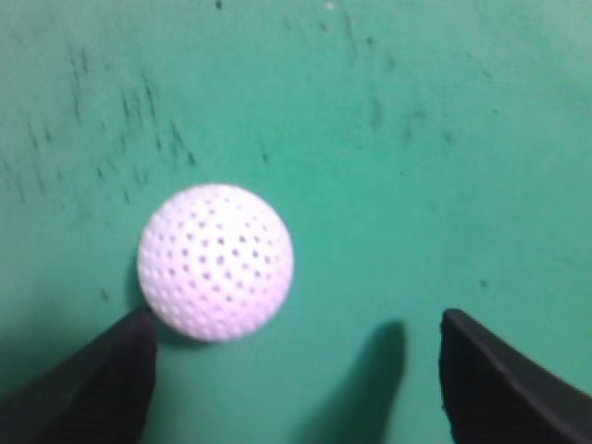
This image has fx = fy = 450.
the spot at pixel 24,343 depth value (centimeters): 14.8
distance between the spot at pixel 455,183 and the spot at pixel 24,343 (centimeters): 14.6
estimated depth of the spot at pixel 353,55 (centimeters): 13.2
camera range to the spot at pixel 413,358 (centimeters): 11.2
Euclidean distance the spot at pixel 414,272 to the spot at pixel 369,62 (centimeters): 6.6
